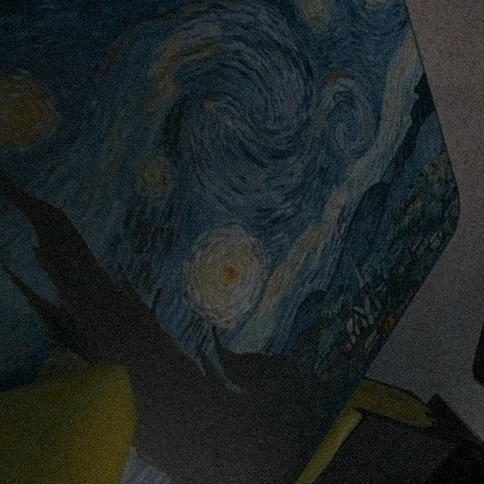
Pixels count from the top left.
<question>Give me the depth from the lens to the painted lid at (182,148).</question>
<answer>about 11cm</answer>
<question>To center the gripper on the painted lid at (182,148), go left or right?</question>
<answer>left</answer>
